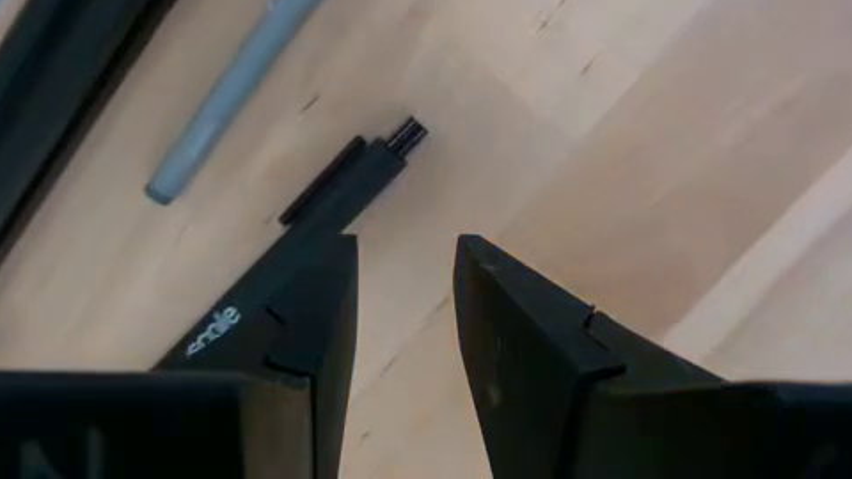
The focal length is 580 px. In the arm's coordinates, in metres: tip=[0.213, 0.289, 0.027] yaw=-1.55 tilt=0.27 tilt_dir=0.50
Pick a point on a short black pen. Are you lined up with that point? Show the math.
Short black pen: at (352, 174)
Going straight down, the gripper lands at: (414, 226)
Offset right in the picture ≈ -0.015 m
Offset up in the picture ≈ 0.013 m
Picture right, in the arm's axes = (cos(yaw), sin(yaw)) = (cos(-1.55), sin(-1.55)) = (0.021, -1.000)
Picture up, in the arm's axes = (-sin(yaw), cos(yaw)) = (1.000, 0.021)
Move = offset right * picture right + offset up * picture up = -0.015 * (0.021, -1.000) + 0.013 * (1.000, 0.021) = (0.013, 0.015) m
Target = tip + move = (0.213, 0.289) + (0.013, 0.015) = (0.226, 0.304) m
Length of the move = sqrt(0.013^2 + 0.015^2) = 0.01985 m
Lined up (within 0.02 m)? 0.01985 < 0.02, so yes
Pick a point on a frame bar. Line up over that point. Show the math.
Frame bar: at (50, 107)
Going straight down, the gripper lands at: (414, 226)
Offset right in the picture ≈ -0.082 m
Offset up in the picture ≈ 0.030 m
Picture right, in the arm's axes = (cos(yaw), sin(yaw)) = (cos(-1.55), sin(-1.55)) = (0.021, -1.000)
Picture up, in the arm's axes = (-sin(yaw), cos(yaw)) = (1.000, 0.021)
Move = offset right * picture right + offset up * picture up = -0.082 * (0.021, -1.000) + 0.030 * (1.000, 0.021) = (0.028, 0.083) m
Target = tip + move = (0.213, 0.289) + (0.028, 0.083) = (0.241, 0.372) m
Length of the move = sqrt(0.028^2 + 0.083^2) = 0.088 m
Lined up to begin with (within 0.02 m)? 0.088 >= 0.02, so no
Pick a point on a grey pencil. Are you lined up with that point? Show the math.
Grey pencil: at (258, 43)
Going straight down, the gripper lands at: (414, 226)
Offset right in the picture ≈ -0.037 m
Offset up in the picture ≈ 0.045 m
Picture right, in the arm's axes = (cos(yaw), sin(yaw)) = (cos(-1.55), sin(-1.55)) = (0.021, -1.000)
Picture up, in the arm's axes = (-sin(yaw), cos(yaw)) = (1.000, 0.021)
Move = offset right * picture right + offset up * picture up = -0.037 * (0.021, -1.000) + 0.045 * (1.000, 0.021) = (0.044, 0.038) m
Target = tip + move = (0.213, 0.289) + (0.044, 0.038) = (0.257, 0.327) m
Length of the move = sqrt(0.044^2 + 0.038^2) = 0.058 m
Lined up (within 0.02 m)? 0.058 >= 0.02, so no
